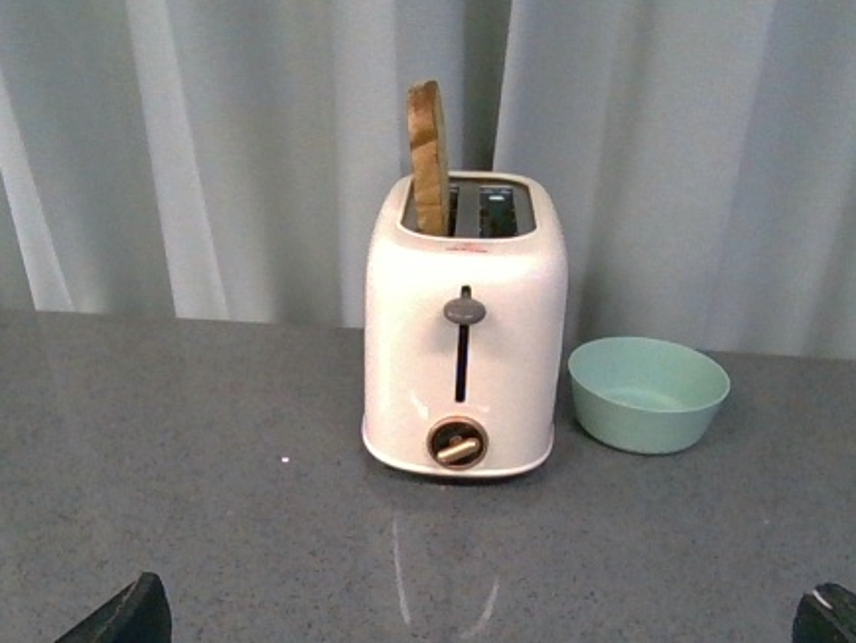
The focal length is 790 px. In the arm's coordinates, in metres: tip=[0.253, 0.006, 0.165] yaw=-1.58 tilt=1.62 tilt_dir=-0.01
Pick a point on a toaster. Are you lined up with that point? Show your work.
Toaster: at (464, 334)
Where the gripper would land if lowered straight down: below the picture
Gap right in the picture ≈ 0.030 m
Gap up in the picture ≈ 0.366 m
Picture right, in the arm's axes = (cos(yaw), sin(yaw)) = (cos(-1.58), sin(-1.58)) = (-0.009, -1.000)
Picture up, in the arm's axes = (-sin(yaw), cos(yaw)) = (1.000, -0.009)
Move = gap right × picture right + gap up × picture up = 0.030 × (-0.009, -1.000) + 0.366 × (1.000, -0.009) = (0.366, -0.033) m
Target = tip + move = (0.253, 0.006) + (0.366, -0.033) = (0.619, -0.027) m
Distance to move = √(0.366² + (-0.033)²) = 0.367 m
Lined up (within 0.02 m)? 0.367 ≥ 0.02, so no
